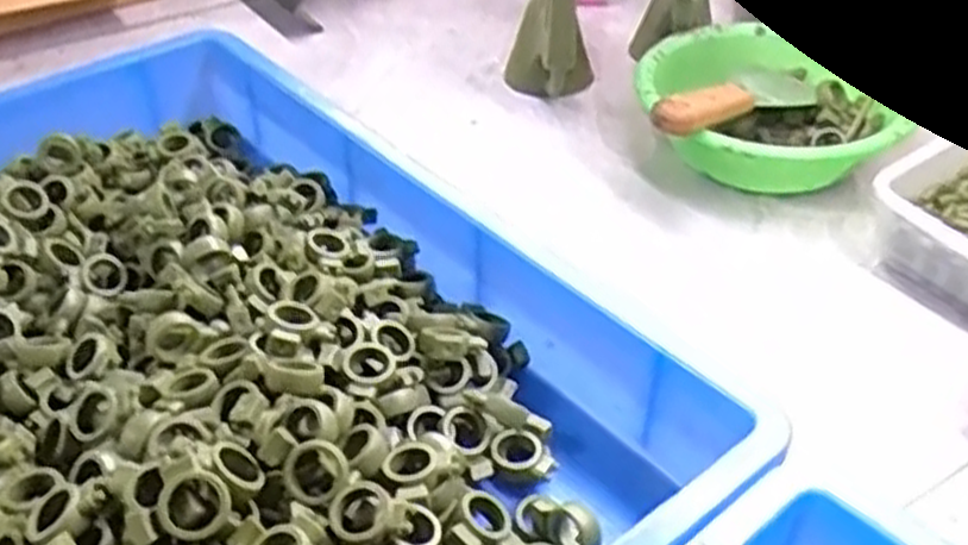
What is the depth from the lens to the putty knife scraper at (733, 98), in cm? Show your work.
Opposite edges: (651, 122), (810, 85)
Real size parallel to the image plane: about 12.1 cm
Size in pixels = sqrt((810 - 651)^2 + (122 - 85)^2) = 163 px
Focal length: about 940 px
Distance from the camera = focal length * real size / size in pixels = 940 * 12.1 / 163 = 69.8 cm
